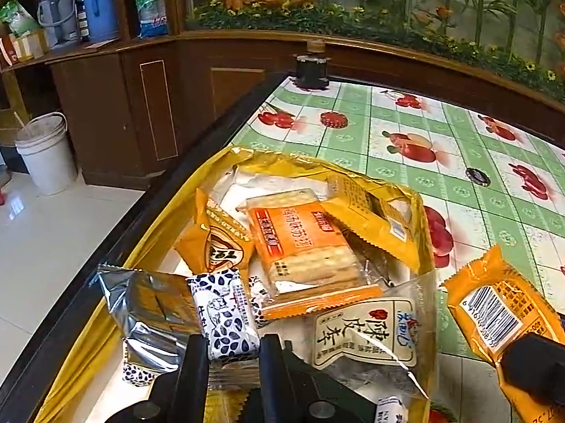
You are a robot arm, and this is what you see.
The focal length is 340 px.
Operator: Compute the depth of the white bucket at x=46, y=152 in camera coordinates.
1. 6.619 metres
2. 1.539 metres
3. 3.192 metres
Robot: 2
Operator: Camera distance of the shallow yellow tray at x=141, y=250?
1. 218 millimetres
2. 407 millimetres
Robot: 1
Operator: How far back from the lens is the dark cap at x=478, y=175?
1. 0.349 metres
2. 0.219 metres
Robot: 1
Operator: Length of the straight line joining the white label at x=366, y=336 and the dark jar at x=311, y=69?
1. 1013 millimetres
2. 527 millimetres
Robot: 2
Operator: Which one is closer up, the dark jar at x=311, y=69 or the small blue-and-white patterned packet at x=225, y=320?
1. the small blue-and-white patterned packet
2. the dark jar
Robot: 1
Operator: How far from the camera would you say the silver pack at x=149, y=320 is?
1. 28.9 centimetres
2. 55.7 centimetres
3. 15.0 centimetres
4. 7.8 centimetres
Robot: 3
